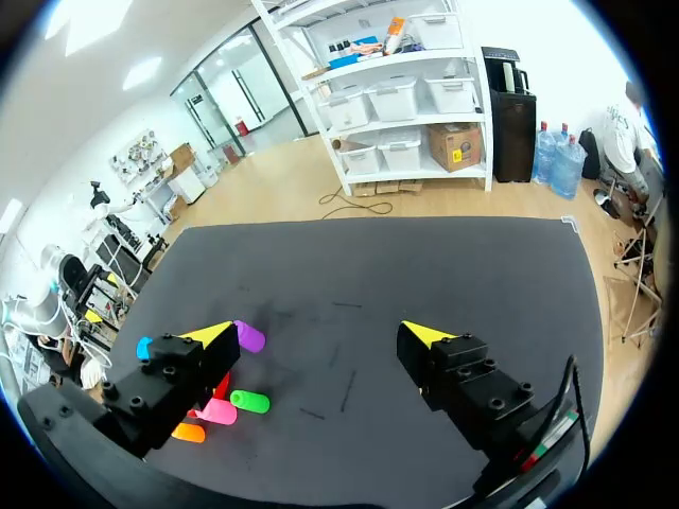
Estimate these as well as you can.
farther of the point at (261, 179) and the purple cylinder seen at (249, 334): The point at (261, 179)
closest to lens, the point at (215, 150) or the point at (419, 269): The point at (419, 269)
the point at (281, 77) depth value: 8.5 feet
depth of the point at (185, 87): 9.0 feet
the purple cylinder seen at (249, 334) to the point at (215, 150) dist: 15.4 feet
lens-to-point at (233, 283) distance: 1.4 feet
the point at (162, 318) z-depth: 1.5 feet
